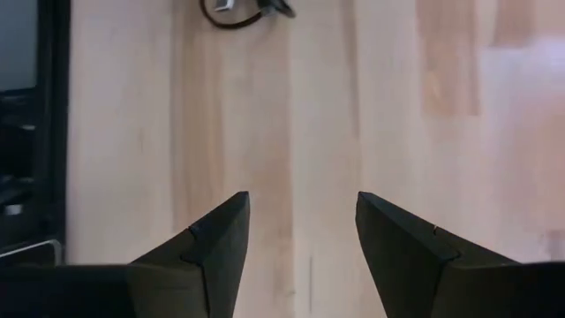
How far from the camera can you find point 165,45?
0.603 ft

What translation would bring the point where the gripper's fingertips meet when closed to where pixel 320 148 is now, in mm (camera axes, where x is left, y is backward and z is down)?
(-15, -77, -26)

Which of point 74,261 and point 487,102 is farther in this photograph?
point 487,102

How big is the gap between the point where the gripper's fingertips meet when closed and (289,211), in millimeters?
75

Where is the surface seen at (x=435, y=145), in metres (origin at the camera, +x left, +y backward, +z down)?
(-0.104, -0.191, -0.010)

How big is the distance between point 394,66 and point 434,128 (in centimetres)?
5.0

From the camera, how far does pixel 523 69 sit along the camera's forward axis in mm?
198

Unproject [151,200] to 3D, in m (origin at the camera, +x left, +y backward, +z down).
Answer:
(0.080, -0.177, 0.025)

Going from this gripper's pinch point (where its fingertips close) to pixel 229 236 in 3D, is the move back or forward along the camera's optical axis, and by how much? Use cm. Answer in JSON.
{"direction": "back", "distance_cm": 3.4}

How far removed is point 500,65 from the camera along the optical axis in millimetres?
197

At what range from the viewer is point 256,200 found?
0.182 meters

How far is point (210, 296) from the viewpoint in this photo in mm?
62

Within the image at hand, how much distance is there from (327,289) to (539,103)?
0.194 m

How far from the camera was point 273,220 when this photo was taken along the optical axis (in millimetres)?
182

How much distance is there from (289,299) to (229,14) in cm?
18.7

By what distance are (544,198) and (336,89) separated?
0.160 meters

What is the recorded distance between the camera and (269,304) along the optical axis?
17.9 cm

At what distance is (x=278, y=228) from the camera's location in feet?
0.596

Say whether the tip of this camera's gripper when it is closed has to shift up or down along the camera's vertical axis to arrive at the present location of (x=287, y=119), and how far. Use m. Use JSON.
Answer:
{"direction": "up", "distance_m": 0.044}

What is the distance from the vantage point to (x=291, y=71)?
188 millimetres

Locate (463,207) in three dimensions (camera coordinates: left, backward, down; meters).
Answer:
(-0.122, -0.190, 0.032)

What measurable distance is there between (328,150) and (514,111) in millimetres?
133

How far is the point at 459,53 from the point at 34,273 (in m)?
0.239
